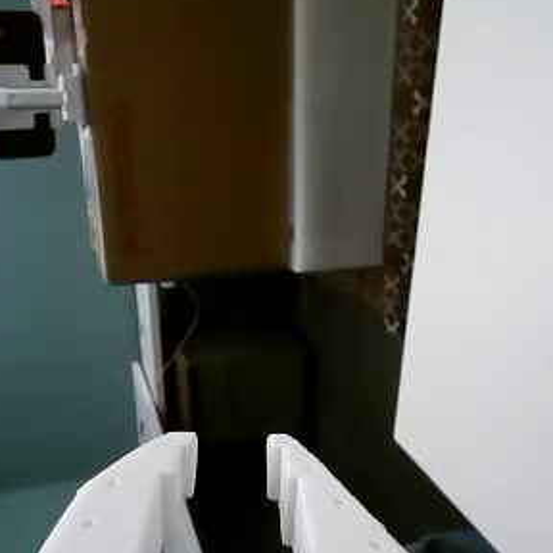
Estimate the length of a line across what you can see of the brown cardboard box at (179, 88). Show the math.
Real span ≈ 22.2 cm
Opposite edges: (85, 88), (288, 88)
Apparent span = 288 - 85 = 203 px
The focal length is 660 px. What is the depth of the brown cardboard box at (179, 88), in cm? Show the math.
Distance = focal length * real span / apparent span = 660 * 22.2 / 203 = 72.2 cm
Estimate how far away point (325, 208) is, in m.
0.788
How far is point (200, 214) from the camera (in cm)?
78.5
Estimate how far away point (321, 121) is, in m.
0.746
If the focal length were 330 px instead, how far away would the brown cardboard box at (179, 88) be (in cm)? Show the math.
Distance = focal length * real span / apparent span = 330 * 22.2 / 203 = 36.1 cm
